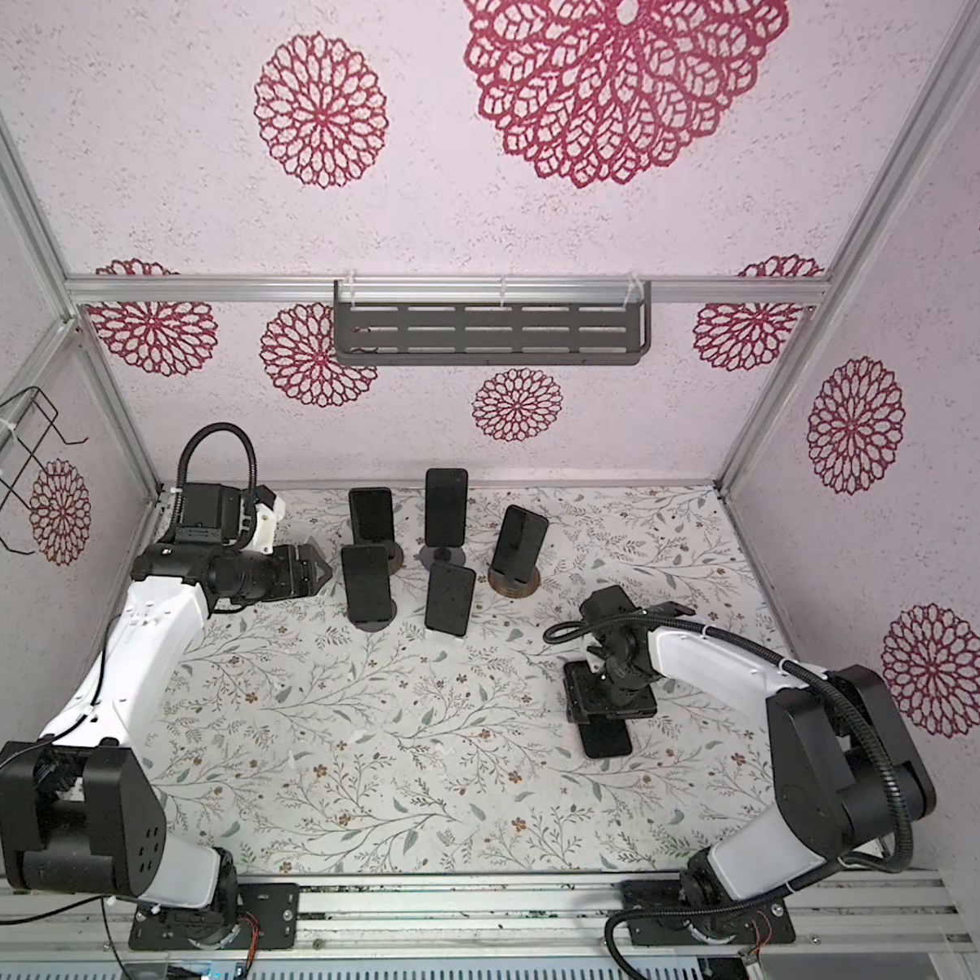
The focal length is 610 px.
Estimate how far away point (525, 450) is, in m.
1.236
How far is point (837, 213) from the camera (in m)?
0.878
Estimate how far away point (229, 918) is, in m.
0.675
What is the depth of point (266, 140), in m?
0.809
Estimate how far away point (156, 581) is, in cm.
56.7
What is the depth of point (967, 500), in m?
0.748
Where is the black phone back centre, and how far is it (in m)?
(447, 496), 1.021 m
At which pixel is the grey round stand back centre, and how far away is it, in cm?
(451, 554), 112.1 cm
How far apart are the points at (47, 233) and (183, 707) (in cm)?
73.1
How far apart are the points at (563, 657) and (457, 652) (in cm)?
17.3
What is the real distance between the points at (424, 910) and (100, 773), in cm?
52.0
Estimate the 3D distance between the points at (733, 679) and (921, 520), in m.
0.500
